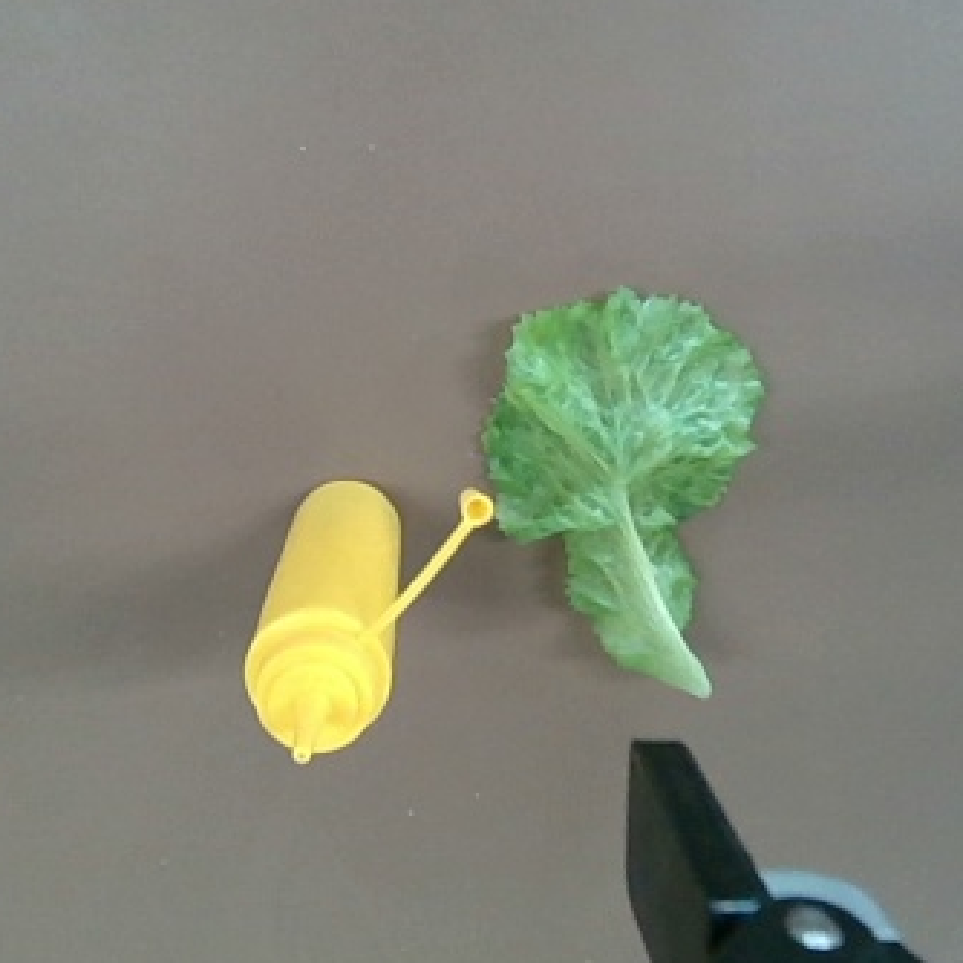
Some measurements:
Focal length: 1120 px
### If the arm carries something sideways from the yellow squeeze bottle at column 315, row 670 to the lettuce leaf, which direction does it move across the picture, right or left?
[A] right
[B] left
[A] right

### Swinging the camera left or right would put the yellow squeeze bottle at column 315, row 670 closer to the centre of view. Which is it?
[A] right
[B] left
[B] left

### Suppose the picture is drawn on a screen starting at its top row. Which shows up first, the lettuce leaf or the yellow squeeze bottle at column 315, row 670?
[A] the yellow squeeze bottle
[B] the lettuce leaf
[B] the lettuce leaf

